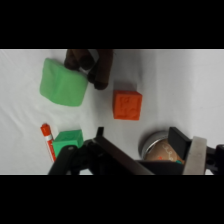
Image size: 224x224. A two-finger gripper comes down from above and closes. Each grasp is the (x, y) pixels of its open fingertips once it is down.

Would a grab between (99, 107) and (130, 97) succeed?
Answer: No

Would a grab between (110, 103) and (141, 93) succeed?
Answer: Yes

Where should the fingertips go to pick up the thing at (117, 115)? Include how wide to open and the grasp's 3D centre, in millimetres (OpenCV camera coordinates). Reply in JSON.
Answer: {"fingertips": [[109, 102], [142, 105]], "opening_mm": 77, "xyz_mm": [32, -22, 277]}

